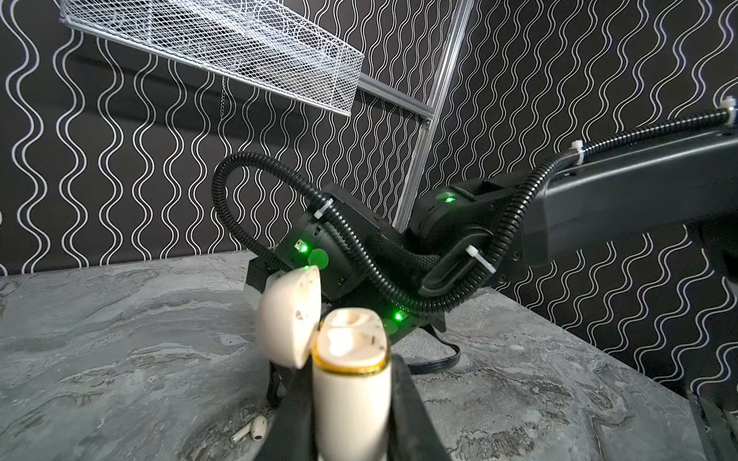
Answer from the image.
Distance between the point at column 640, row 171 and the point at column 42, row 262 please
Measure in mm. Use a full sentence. The segment joining the point at column 640, row 171 and the point at column 42, row 262 has a length of 700 millimetres.
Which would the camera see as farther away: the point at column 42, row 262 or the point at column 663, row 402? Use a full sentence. Between the point at column 42, row 262 and the point at column 663, row 402, the one lying at greater depth is the point at column 663, row 402.
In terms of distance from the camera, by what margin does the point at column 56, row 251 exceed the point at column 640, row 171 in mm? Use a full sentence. The point at column 56, row 251 is more remote from the camera than the point at column 640, row 171 by 210 millimetres.
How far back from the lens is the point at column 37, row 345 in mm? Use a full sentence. Looking through the camera, the point at column 37, row 345 is about 273 millimetres away.
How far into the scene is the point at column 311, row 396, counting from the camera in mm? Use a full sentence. The distance from the camera to the point at column 311, row 396 is 76 millimetres.
